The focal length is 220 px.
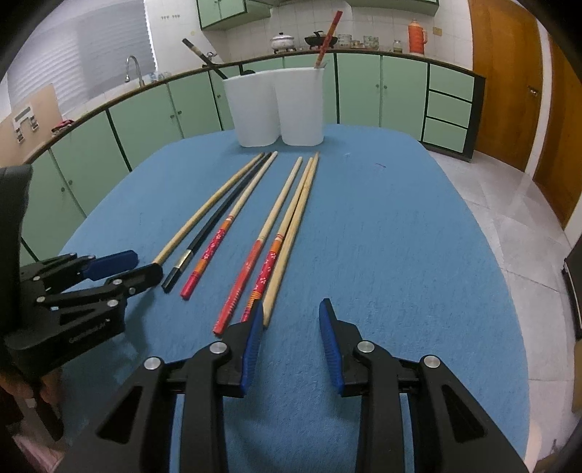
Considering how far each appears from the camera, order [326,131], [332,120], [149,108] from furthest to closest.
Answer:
[332,120]
[149,108]
[326,131]

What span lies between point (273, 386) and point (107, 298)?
11.2 centimetres

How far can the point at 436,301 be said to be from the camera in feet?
0.408

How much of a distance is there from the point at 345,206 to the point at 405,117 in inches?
68.93

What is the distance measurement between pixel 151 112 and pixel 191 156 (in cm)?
129.0

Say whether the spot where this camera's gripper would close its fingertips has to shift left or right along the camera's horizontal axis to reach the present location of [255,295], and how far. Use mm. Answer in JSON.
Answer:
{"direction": "left", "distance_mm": 24}

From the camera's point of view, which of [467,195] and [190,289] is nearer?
[190,289]

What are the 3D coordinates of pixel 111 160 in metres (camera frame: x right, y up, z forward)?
(-1.117, 0.547, 0.976)

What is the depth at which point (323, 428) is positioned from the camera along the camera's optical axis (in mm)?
84

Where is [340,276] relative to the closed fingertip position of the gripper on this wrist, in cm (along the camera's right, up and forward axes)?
(3.2, 1.7, 2.0)

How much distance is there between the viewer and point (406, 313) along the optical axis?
123mm

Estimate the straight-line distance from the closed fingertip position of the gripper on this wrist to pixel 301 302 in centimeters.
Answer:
1.1

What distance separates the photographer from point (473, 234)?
0.526ft

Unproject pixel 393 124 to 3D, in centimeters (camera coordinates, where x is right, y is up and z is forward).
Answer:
(82.6, 99.9, 147.2)

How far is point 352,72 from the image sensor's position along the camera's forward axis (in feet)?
4.255

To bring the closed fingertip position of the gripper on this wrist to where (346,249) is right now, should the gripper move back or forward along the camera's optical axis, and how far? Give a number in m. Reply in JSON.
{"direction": "forward", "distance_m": 0.036}

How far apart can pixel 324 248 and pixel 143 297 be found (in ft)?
0.501

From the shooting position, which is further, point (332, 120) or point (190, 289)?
point (332, 120)

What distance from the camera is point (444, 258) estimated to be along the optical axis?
148mm

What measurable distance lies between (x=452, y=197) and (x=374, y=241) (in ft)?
0.434

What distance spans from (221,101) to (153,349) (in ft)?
6.830

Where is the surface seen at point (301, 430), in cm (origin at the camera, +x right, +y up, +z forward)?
(0.5, -9.2, 8.4)

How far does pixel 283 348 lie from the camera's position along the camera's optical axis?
119mm

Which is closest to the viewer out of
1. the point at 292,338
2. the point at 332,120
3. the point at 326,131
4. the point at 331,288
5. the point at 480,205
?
the point at 292,338

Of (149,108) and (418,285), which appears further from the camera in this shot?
(149,108)

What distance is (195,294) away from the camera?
150 millimetres

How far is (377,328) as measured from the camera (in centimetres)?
12.0
